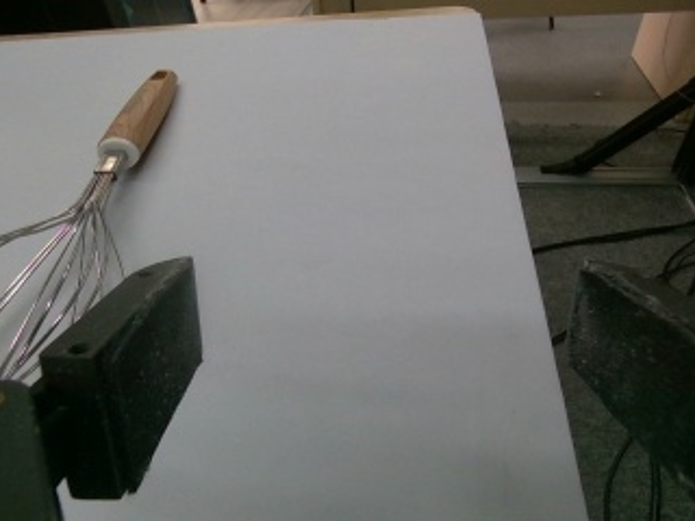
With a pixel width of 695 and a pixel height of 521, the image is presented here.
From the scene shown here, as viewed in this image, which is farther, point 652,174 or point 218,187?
point 652,174

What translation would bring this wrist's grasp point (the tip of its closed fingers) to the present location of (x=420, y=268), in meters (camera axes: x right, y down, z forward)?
(0.019, -0.004, 0.065)

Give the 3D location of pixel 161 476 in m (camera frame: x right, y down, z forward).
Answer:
(-0.052, 0.061, 0.132)

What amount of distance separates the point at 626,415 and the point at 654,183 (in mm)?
1411

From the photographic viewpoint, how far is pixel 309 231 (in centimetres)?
19.8

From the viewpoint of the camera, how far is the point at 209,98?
30.8 cm

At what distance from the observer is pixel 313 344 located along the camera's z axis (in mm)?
157

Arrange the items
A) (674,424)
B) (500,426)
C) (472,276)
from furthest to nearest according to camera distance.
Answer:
(472,276) → (500,426) → (674,424)

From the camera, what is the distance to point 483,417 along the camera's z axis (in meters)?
0.134

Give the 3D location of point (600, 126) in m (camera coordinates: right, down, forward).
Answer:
(0.793, -0.419, 1.473)

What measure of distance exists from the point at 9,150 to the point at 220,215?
0.175 meters

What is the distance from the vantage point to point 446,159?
226 mm

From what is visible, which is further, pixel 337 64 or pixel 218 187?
pixel 337 64

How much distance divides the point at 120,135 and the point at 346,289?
148mm

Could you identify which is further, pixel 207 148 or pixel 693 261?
pixel 693 261

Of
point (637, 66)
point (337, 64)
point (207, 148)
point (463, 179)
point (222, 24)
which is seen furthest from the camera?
point (637, 66)

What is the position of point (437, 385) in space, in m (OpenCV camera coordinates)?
(0.027, 0.038, 0.142)

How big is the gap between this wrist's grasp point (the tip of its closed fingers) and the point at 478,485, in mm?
58

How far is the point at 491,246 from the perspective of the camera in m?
0.183

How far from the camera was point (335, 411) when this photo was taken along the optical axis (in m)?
0.139

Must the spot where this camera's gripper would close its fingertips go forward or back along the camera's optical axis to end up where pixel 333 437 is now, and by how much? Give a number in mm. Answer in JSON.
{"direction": "forward", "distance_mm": 22}

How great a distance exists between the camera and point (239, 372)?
0.501ft

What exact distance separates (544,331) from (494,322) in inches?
0.62

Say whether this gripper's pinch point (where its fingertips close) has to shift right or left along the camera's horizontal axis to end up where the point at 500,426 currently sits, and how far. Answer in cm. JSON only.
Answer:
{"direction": "right", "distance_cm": 3.4}

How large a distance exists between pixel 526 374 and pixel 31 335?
0.174 metres

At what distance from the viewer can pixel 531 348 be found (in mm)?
149

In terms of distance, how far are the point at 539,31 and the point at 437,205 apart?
2.303 metres
